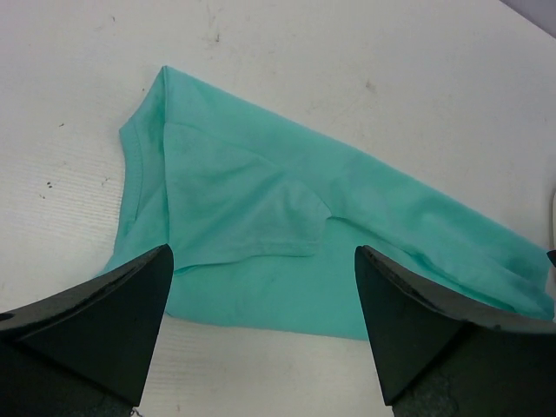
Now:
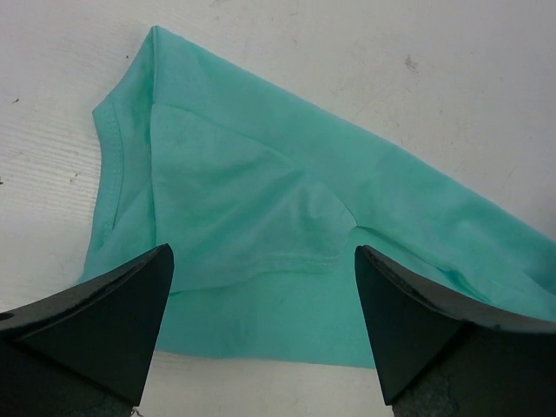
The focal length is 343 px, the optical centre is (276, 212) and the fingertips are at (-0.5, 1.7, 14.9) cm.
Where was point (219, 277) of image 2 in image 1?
[220, 257]
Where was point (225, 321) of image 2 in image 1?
[226, 293]
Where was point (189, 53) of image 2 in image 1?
[191, 84]
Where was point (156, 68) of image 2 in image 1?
[167, 96]
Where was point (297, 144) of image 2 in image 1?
[279, 151]
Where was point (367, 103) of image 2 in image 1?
[336, 119]
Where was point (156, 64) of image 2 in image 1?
[167, 93]
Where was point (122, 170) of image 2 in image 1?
[142, 175]
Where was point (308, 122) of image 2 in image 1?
[287, 133]
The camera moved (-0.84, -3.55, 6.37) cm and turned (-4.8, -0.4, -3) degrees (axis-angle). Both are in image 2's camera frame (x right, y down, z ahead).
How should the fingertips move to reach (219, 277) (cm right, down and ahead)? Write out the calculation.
In image 1: (220, 257)
Lens distortion: small
Without the rotation = (220, 257) rotated by (4.8, 0.4, 3) degrees = (221, 225)
Shift in y = 225 - 277 = -52 px
Pixels from centre = 225 - 212 = 13 px
Depth = (focal length * move down - pixels from centre * move ahead) / shift = (343 * (-3.55) - 13 * 6.37) / (-52) = (-1217.65 - 82.81) / (-52) = -1300.46 / (-52) = 25.0 cm
Right of the camera = (x - centre x) * depth / focal length = (219 - 276) * 25.0 / 343 = -4.2 cm
Down from the camera = (y - centre y) * depth / focal length = (277 - 212) * 25.0 / 343 = 4.7 cm
Offset = (right, down, depth) - fingertips = (-4.2, 4.7, 25.0) - (-0.5, 1.7, 14.9) = (-3.7, 3.0, 10.1) cm
Is that point where the fingertips would close? no
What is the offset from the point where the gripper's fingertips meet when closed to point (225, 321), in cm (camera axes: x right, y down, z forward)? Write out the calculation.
In image 1: (226, 293)
Lens distortion: small
Without the rotation = (226, 293) rotated by (4.8, 0.4, 3) degrees = (226, 261)
Shift in y = 261 - 321 = -60 px
Pixels from centre = 261 - 212 = 49 px
Depth = (focal length * move down - pixels from centre * move ahead) / shift = (343 * (-3.55) - 49 * 6.37) / (-60) = (-1217.65 - 312.13) / (-60) = -1529.78 / (-60) = 25.5 cm
Right of the camera = (x - centre x) * depth / focal length = (225 - 276) * 25.5 / 343 = -3.8 cm
Down from the camera = (y - centre y) * depth / focal length = (321 - 212) * 25.5 / 343 = 8.1 cm
Offset = (right, down, depth) - fingertips = (-3.8, 8.1, 25.5) - (-0.5, 1.7, 14.9) = (-3.3, 6.4, 10.6) cm
Is that point where the fingertips would close? no
